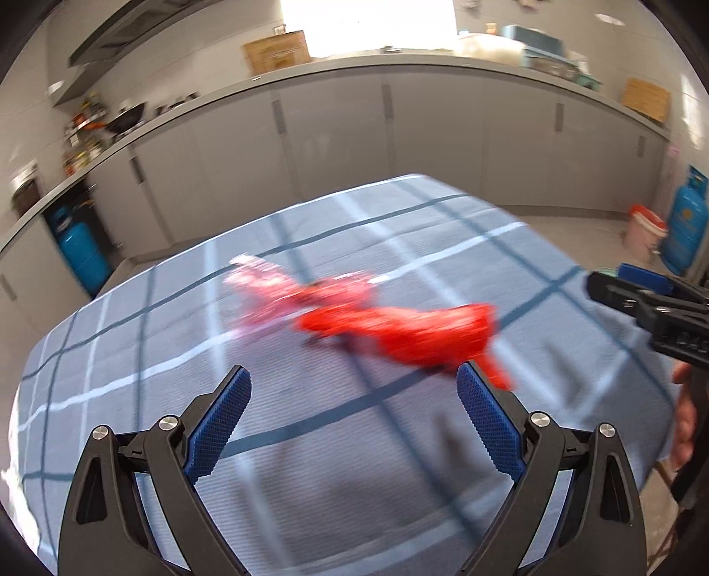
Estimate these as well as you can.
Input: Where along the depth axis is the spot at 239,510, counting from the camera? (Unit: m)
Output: Approx. 0.123 meters
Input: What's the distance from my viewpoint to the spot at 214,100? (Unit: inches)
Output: Approx. 32.5 inches
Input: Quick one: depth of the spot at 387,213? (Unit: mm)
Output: Approx. 359 millimeters
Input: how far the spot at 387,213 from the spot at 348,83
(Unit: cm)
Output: Approx. 82.9 centimeters
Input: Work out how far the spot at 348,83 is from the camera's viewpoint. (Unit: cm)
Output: Approx. 82.2 centimeters
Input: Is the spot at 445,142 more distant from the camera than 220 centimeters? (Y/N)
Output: N
